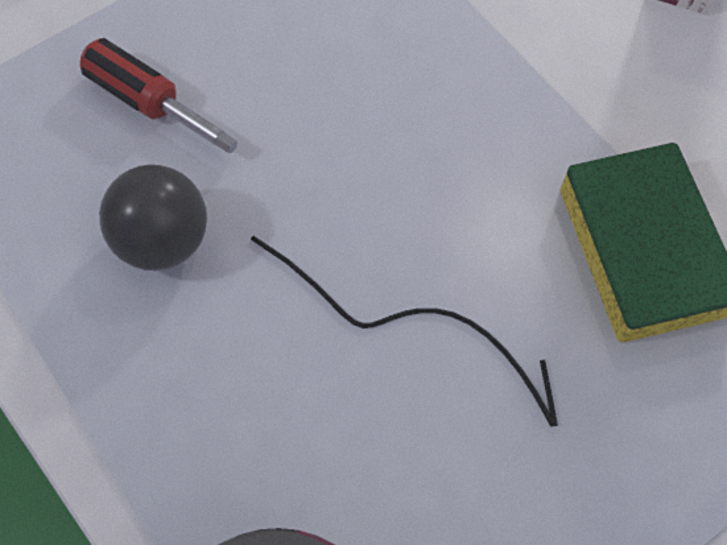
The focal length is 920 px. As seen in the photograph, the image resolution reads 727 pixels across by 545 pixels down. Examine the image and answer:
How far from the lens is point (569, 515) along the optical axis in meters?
0.451

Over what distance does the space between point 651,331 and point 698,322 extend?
0.028 meters

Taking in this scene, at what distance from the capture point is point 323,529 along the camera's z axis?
1.470ft

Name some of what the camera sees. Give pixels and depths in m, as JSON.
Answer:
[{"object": "ball", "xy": [153, 217], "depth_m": 0.460}, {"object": "sponge", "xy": [651, 243], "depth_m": 0.482}]

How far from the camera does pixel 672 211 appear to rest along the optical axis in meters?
0.490

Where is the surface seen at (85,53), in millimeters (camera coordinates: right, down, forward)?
(-164, -129, 537)

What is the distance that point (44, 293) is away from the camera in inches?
19.73

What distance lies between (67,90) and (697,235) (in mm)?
374

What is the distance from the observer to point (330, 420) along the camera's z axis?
1.545 ft

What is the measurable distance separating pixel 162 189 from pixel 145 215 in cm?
1.7

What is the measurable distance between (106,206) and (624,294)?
0.269m

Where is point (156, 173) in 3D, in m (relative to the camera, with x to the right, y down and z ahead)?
(-0.107, -0.051, 0.471)

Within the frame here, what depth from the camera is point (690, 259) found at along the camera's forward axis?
47.9cm

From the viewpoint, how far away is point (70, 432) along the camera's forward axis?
0.471 m

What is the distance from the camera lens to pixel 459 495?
17.90 inches
